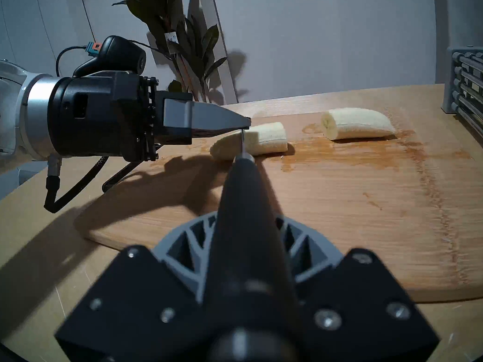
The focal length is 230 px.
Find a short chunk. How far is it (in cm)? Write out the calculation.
Position in the image: (267, 137)
Endpoints: (211, 147), (286, 136)
Span in pixels = sqrt((286 - 211)^2 + (147 - 136)^2) = 76 px
Actual span: about 8.6 cm
Distance from the camera = focal length * actual span / span in pixels = 230 * 8.6 / 76 = 26.0 cm
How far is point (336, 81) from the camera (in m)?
1.470
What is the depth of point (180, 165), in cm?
27.7
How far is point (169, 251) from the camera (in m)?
0.078
